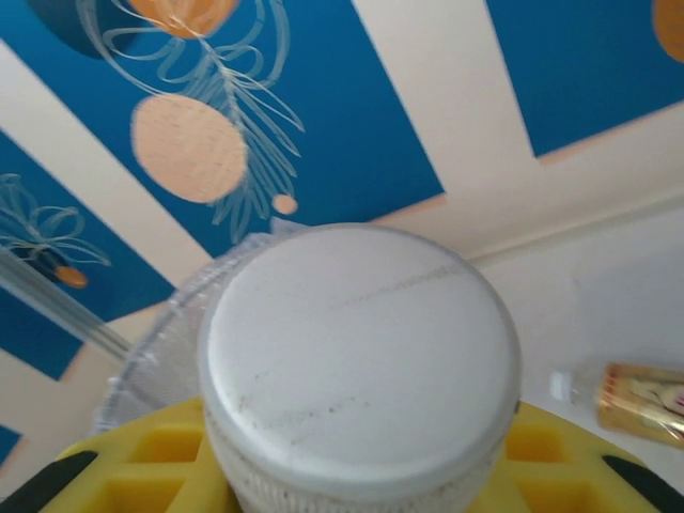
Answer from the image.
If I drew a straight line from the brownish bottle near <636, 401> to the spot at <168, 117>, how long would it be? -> 0.625 metres
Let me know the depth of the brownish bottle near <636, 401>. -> 0.360 metres
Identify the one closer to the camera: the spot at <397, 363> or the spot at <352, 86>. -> the spot at <397, 363>
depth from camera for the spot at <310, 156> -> 0.593 metres
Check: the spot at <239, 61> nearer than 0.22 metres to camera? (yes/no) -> no
